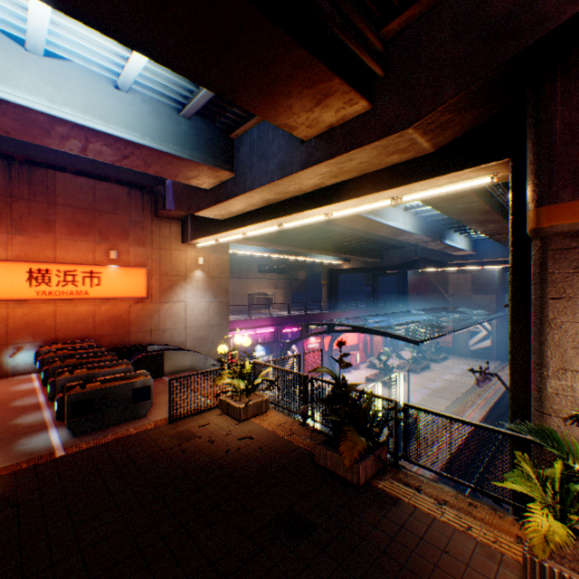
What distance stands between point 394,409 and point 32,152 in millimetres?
16815

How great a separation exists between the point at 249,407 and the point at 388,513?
424cm

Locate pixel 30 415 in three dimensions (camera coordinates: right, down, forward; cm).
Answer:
(-728, 355, 813)

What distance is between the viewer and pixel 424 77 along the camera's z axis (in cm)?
565

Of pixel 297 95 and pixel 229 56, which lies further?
pixel 297 95

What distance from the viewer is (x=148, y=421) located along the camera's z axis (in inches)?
307

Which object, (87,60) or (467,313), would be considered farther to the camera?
(467,313)

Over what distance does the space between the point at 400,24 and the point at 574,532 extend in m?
8.77

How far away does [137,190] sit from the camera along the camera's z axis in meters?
15.2

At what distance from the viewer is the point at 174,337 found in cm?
1655

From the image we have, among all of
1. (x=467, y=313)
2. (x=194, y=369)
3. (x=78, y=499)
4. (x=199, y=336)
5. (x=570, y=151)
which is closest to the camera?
(x=570, y=151)

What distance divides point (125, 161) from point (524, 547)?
484 inches

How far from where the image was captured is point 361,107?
21.4ft

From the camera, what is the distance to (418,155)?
277 inches

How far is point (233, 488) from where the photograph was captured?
16.9 ft

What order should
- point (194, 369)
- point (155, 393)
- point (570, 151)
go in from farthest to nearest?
point (194, 369) → point (155, 393) → point (570, 151)

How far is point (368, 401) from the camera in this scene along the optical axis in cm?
595

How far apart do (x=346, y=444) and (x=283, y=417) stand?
331 centimetres

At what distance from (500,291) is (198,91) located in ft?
158

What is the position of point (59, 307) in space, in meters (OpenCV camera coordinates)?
(-10.29, 0.79, 12.94)

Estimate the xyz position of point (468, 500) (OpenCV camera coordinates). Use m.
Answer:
(2.99, 3.53, 4.84)

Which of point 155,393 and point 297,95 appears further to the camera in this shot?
point 155,393

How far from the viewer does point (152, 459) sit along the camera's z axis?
605 centimetres
